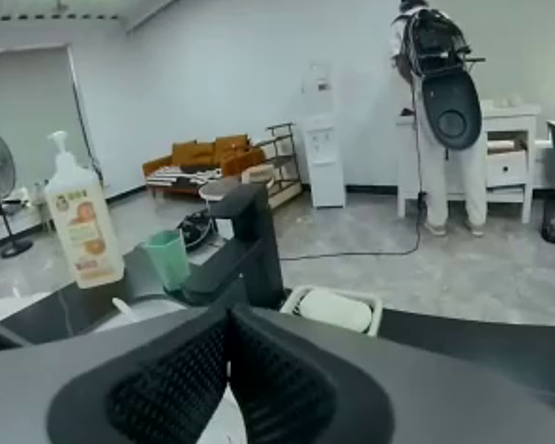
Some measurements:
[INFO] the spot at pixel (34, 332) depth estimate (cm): 39
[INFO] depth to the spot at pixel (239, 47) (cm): 293
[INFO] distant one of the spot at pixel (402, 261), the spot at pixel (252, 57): spot at pixel (252, 57)
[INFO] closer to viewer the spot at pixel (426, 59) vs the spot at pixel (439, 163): spot at pixel (426, 59)
